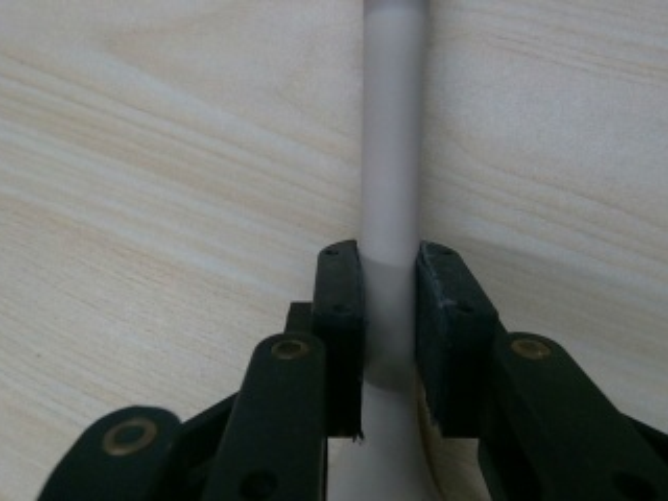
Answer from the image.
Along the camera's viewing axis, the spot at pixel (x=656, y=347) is 99mm out.
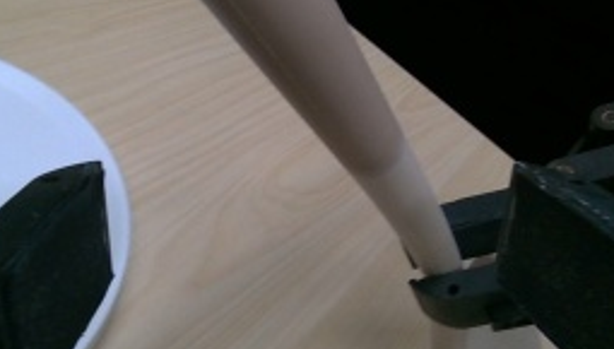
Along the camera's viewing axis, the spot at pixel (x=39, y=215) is 78mm out.
